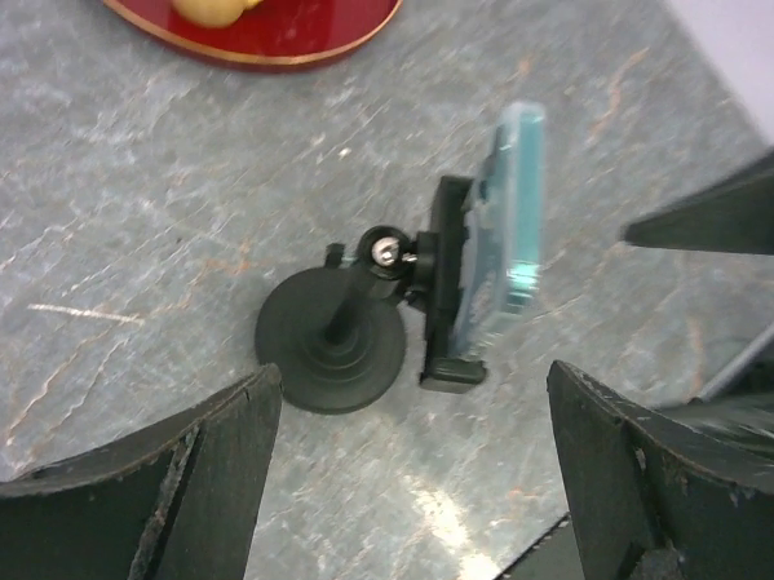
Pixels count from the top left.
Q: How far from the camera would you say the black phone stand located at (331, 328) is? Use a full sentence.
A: The camera's distance to the black phone stand located at (331, 328) comes out to 358 mm.
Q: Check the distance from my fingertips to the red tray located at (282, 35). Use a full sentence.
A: The gap between the jaw tips and the red tray located at (282, 35) is about 416 mm.
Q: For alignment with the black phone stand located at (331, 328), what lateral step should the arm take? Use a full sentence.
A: Taken left-right from the claw, the black phone stand located at (331, 328) is located 61 mm left.
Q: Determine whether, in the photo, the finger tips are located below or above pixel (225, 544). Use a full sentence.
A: In the photo, the finger tips are above pixel (225, 544).
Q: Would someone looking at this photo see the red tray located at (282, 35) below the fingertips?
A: No.
